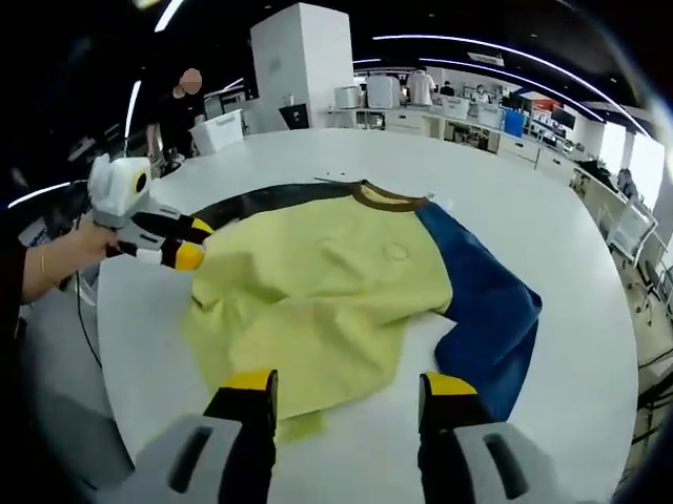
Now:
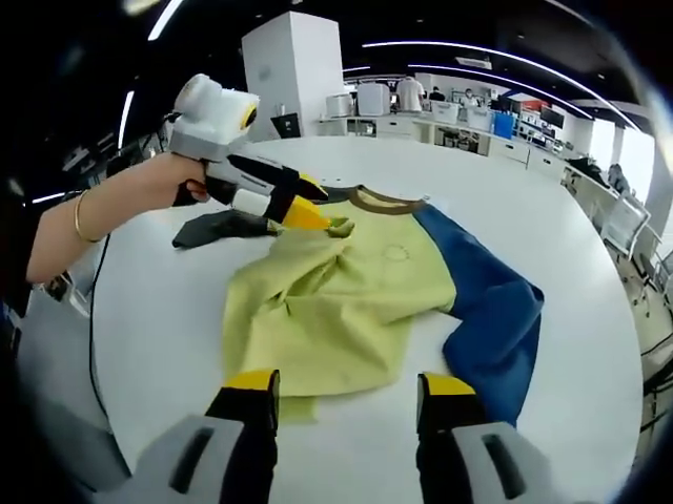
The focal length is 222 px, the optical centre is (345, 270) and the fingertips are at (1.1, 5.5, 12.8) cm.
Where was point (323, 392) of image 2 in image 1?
[320, 395]
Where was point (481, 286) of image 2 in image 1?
[478, 288]
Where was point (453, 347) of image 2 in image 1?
[446, 350]
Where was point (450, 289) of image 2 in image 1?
[447, 290]
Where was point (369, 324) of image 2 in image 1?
[365, 326]
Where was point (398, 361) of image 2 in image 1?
[392, 365]
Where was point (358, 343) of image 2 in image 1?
[353, 346]
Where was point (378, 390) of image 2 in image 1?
[372, 395]
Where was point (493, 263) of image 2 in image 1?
[493, 265]
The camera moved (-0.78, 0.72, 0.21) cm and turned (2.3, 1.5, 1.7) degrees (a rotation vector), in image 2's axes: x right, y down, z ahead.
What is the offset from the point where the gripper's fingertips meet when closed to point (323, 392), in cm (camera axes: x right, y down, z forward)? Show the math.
Match in image 1: (320, 395)
Lens distortion: too large to triangulate
Estimated depth: about 15.2 cm
Right of the camera: about -1.7 cm
Down from the camera: about 9.5 cm
Offset = (right, down, depth) - fingertips = (-1.7, 9.5, 15.2) - (1.1, 5.5, 12.8) = (-2.8, 4.0, 2.4) cm
Between the fingers? no
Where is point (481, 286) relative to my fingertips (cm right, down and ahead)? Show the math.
Match in image 1: (478, 288)
Lens distortion: noticeable, but triangulation still works here
With the camera's turn undone = (478, 288) rotated by (-2.3, -1.5, -1.7) degrees = (471, 293)
Disparity in x = 471 - 481 = -10 px
Pixels from centre = 471 - 345 = 126 px
Depth = (focal length * move right - pixels from centre * move ahead) / disparity = (222 * (-0.78) - 126 * 0.21) / (-10) = (-173.16 - 26.46) / (-10) = -199.62 / (-10) = 20.0 cm
Right of the camera: about 14.1 cm
Down from the camera: about 1.6 cm
Offset = (right, down, depth) - fingertips = (14.1, 1.6, 20.0) - (1.1, 5.5, 12.8) = (13.0, -3.9, 7.2) cm
Between the fingers? no
